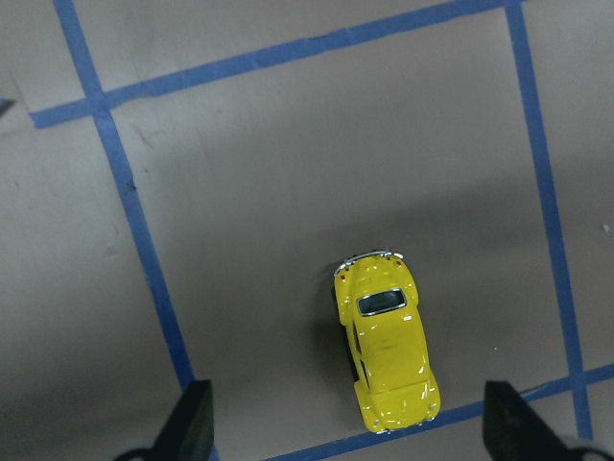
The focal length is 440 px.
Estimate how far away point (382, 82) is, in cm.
25.5
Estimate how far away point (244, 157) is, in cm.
25.7
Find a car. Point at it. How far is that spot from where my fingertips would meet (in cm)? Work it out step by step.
Where the fingertips would meet: at (344, 391), depth: about 16.0 cm
Car: at (376, 293), depth: about 24.5 cm
Forward = object depth - fingertip depth = 24.5 - 16.0 = 8.5 cm
Right of the fingertips: about 2.4 cm
Down from the fingertips: about -2.4 cm
Total distance = sqrt(forward^2 + right^2 + down^2) = sqrt(8.5^2 + 2.4^2 + (-2.4)^2) = 9.2 cm
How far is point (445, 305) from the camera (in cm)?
27.8
